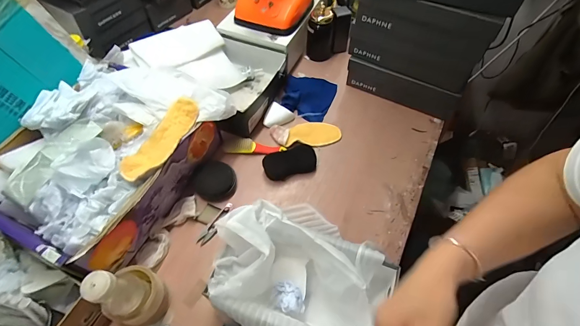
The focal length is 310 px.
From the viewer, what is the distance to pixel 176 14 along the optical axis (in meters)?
1.06

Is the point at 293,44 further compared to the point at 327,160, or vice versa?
the point at 293,44

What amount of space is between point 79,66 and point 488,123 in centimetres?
125.2

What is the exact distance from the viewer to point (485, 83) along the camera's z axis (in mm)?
984

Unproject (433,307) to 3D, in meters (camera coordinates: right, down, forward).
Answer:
(0.137, 0.139, 0.293)

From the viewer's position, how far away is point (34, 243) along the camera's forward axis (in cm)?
48.2

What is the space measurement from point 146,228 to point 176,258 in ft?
0.28

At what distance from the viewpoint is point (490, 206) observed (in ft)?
1.11

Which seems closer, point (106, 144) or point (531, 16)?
point (106, 144)

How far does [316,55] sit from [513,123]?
745 mm

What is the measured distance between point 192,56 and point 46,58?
1.111 feet

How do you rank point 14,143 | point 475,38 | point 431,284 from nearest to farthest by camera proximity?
1. point 431,284
2. point 14,143
3. point 475,38

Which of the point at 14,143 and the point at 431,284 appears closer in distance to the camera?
the point at 431,284

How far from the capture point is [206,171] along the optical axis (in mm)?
684

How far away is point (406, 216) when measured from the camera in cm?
66.6

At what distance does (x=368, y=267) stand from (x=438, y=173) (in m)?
0.74

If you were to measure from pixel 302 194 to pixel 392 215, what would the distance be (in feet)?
0.66

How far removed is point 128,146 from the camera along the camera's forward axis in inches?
24.29

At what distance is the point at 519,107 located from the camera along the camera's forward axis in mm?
1038

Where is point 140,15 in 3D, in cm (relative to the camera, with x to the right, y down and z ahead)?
(-47.0, -46.4, 96.1)

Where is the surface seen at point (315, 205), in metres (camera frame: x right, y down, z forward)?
(0.058, 0.096, 0.687)

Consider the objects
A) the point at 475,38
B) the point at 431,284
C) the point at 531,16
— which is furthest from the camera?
the point at 531,16

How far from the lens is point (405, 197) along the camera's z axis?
0.69 meters
